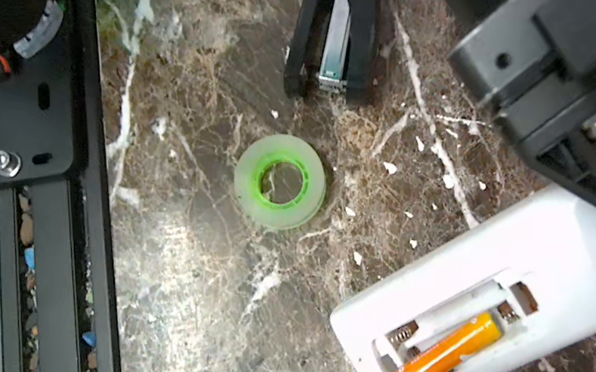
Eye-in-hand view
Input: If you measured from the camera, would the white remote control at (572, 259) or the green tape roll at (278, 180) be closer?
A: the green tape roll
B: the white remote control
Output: B
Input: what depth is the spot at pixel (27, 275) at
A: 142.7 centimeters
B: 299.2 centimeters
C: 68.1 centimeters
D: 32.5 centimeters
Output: D
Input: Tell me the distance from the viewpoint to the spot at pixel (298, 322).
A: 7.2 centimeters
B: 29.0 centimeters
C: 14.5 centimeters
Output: B
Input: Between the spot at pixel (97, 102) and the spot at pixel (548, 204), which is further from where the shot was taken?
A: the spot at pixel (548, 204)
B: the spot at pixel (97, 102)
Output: B
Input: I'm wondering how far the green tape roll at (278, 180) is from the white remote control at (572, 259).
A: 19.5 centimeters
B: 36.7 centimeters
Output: A
